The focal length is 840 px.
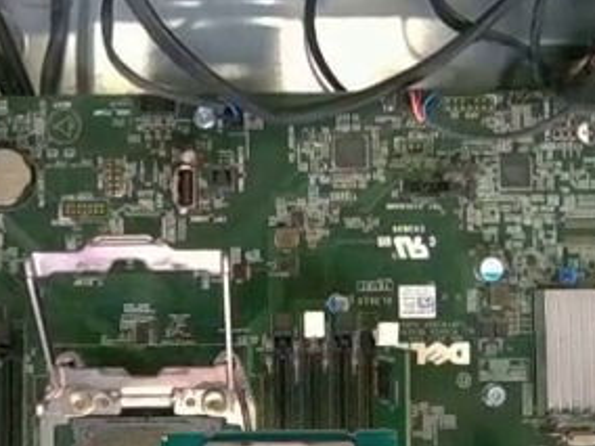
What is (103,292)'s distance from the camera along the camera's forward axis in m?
0.29

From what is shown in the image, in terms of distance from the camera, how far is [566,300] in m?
0.29

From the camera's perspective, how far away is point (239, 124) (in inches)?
11.39

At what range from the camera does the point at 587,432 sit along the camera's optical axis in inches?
11.51

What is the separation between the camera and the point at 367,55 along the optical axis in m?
0.32

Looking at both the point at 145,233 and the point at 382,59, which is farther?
the point at 382,59

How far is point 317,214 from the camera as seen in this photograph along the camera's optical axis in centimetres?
29.6

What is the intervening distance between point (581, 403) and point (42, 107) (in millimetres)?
213

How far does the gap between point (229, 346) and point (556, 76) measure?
14.8 centimetres

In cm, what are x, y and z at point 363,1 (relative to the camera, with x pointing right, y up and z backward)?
(2.4, 8.3, -31.7)

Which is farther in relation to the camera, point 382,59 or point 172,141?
point 382,59

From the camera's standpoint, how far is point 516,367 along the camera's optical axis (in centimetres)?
29.5

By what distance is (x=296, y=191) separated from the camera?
0.30 metres

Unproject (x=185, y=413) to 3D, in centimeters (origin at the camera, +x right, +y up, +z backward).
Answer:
(-3.9, -6.6, -28.4)

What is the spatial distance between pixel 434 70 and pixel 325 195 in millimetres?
57

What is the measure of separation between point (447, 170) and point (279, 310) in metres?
0.08

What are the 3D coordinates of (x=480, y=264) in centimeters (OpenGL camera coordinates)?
(6.3, -1.5, -29.6)

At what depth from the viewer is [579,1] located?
1.016 feet

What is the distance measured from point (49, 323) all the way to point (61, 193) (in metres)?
0.05

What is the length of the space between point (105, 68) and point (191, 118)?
42 mm
